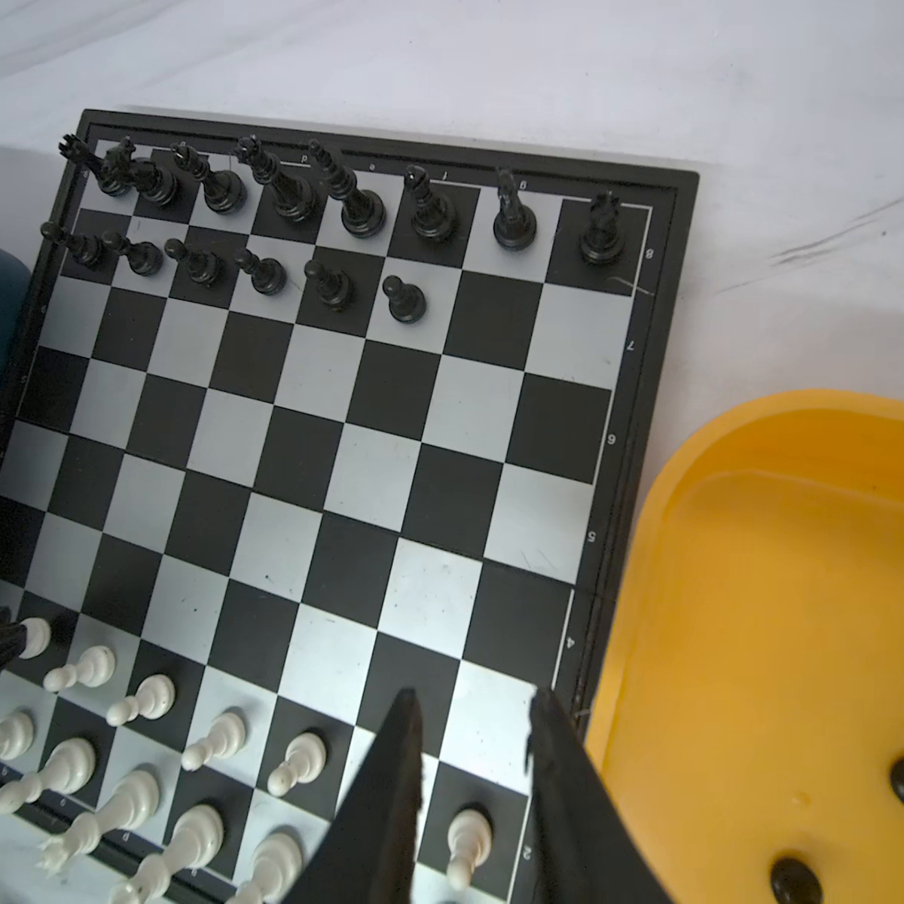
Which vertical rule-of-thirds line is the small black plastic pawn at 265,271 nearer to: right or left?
left

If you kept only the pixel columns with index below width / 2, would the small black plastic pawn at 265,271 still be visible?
yes

